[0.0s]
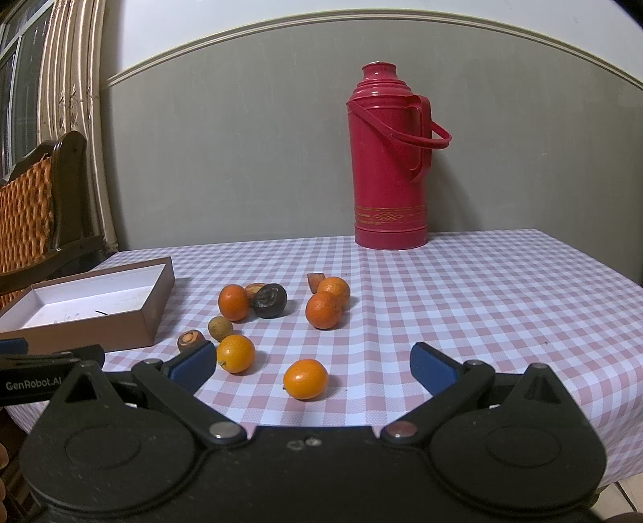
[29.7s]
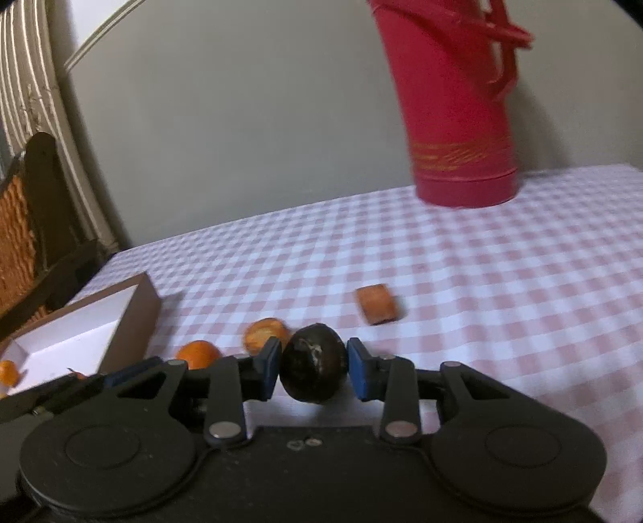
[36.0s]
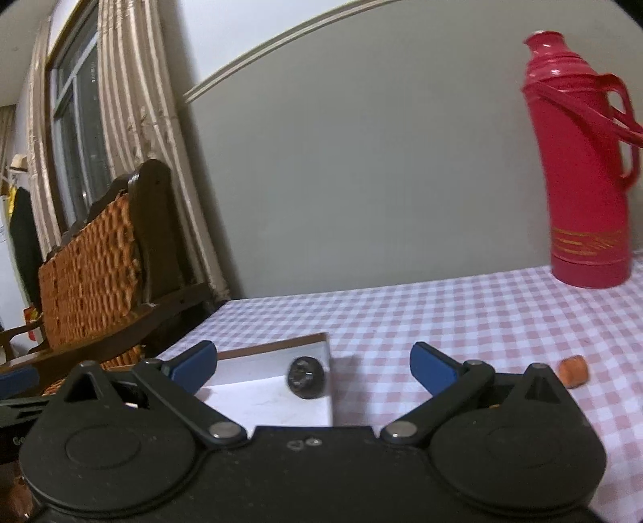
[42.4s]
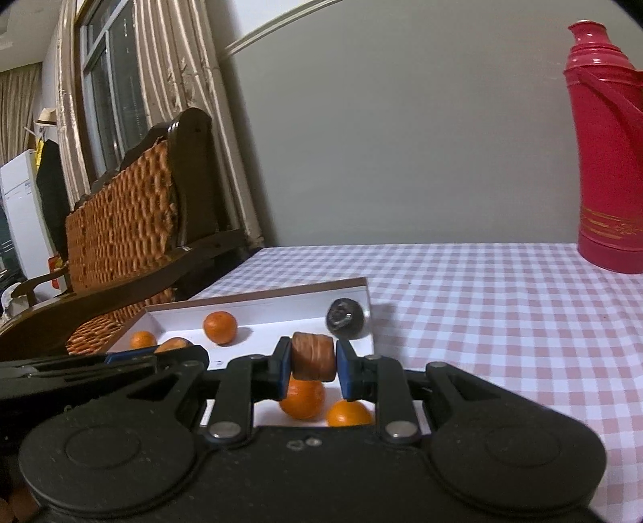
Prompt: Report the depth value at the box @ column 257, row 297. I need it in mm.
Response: 359 millimetres.

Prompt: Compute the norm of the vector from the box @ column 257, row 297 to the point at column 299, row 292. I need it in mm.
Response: 52 millimetres.

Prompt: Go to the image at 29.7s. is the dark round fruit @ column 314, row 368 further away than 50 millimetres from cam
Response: Yes.

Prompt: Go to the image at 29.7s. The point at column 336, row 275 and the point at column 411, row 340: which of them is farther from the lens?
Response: The point at column 336, row 275.

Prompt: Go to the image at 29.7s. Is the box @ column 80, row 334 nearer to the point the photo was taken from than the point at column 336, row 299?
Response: No.

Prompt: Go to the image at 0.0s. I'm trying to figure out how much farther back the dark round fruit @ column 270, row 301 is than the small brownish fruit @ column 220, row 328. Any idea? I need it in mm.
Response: 46 millimetres.

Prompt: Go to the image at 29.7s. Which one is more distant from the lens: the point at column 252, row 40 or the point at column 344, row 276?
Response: The point at column 252, row 40.

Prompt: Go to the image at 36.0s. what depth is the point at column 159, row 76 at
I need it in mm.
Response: 572 millimetres.

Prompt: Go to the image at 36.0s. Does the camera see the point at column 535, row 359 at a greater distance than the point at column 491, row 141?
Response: No.

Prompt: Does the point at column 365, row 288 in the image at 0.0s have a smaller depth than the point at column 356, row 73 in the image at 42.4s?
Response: Yes.

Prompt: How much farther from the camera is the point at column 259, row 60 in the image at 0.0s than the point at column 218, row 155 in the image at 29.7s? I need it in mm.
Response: 75 millimetres.

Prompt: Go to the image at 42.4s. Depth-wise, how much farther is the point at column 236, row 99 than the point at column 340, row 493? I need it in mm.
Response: 604 millimetres.

